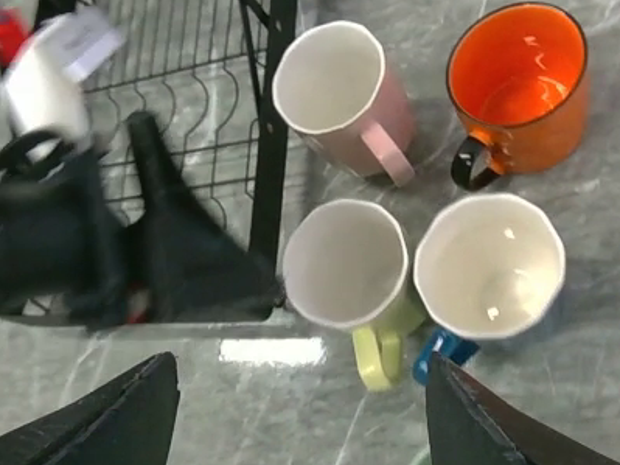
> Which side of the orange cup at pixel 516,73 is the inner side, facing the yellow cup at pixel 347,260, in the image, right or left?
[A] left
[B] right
A
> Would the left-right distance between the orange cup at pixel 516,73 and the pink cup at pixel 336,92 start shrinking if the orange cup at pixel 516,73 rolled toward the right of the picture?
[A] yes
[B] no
B
